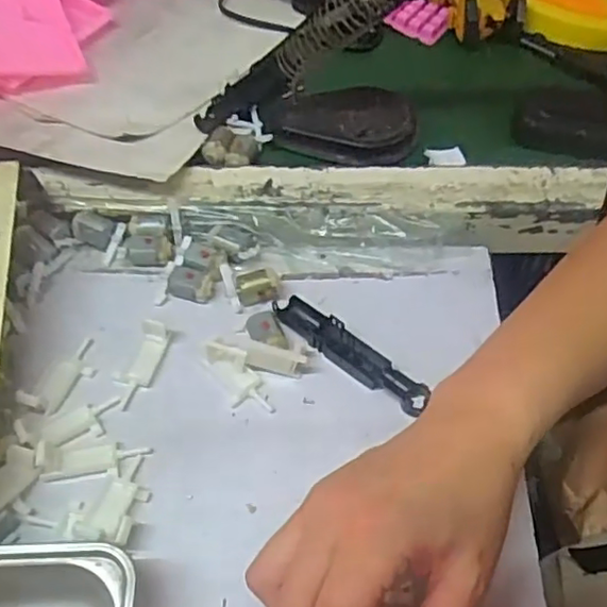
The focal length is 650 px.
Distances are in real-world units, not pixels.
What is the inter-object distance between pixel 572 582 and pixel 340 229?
0.973ft

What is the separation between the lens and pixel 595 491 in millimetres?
921

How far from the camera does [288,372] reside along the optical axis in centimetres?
40.2

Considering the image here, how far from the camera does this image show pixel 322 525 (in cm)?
25.1

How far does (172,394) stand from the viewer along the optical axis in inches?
15.80

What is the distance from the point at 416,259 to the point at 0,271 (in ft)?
0.853

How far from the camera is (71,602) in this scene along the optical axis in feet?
1.041

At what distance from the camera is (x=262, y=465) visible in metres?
0.371

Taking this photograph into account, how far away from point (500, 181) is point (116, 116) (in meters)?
0.293

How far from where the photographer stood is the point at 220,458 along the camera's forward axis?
374mm

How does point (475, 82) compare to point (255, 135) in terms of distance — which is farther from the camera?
point (475, 82)

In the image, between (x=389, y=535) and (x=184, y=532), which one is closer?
(x=389, y=535)

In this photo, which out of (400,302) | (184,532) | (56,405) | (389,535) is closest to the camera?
(389,535)

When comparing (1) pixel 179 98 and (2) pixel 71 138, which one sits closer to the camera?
(2) pixel 71 138

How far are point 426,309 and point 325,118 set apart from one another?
17.4cm

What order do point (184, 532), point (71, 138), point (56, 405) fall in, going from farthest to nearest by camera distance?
1. point (71, 138)
2. point (56, 405)
3. point (184, 532)

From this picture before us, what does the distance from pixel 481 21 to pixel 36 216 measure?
40.4cm

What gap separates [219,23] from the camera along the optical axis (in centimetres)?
63.7

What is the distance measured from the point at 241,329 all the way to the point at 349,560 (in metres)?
0.214

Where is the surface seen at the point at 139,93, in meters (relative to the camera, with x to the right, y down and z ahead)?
(-0.130, -0.166, 0.561)

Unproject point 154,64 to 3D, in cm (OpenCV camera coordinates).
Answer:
(-12.4, -19.8, 59.1)

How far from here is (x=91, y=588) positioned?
316 mm

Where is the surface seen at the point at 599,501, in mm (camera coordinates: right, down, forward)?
(438, 292, 916)
